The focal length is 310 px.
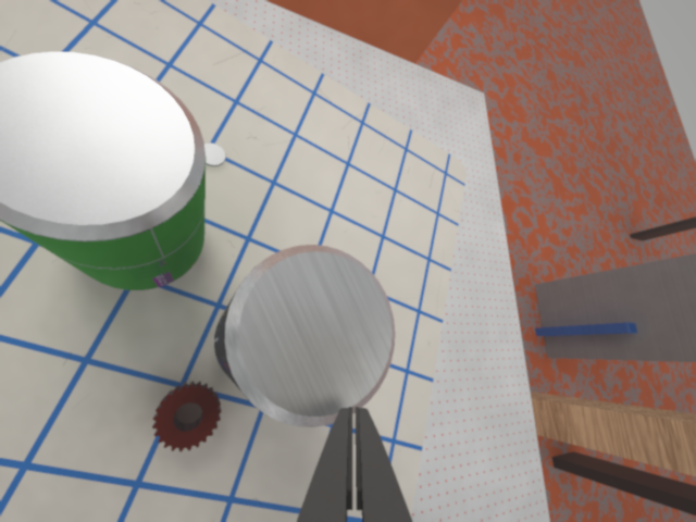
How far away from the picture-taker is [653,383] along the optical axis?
1951mm

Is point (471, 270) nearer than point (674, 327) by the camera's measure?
Yes

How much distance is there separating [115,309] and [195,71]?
0.627 ft

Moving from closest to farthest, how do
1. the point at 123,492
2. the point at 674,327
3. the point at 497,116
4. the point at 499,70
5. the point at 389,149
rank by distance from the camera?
the point at 123,492
the point at 389,149
the point at 674,327
the point at 497,116
the point at 499,70

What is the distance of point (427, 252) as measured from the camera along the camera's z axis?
30.1cm

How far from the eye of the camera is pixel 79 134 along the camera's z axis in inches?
4.19

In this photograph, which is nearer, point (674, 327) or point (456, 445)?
point (456, 445)

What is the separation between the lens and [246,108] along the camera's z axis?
0.848 ft

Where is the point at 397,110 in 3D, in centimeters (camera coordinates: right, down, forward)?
(5.3, -16.1, 33.2)

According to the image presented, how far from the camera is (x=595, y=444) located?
106.9cm

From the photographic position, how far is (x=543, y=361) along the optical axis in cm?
159.6

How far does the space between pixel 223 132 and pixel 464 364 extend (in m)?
0.288

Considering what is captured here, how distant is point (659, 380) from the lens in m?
1.990

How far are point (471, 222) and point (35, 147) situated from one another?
333mm

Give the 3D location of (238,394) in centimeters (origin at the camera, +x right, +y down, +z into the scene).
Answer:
(-7.2, 8.8, 20.4)

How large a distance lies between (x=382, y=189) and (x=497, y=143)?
76.52 inches

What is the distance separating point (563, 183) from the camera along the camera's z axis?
2.099 m

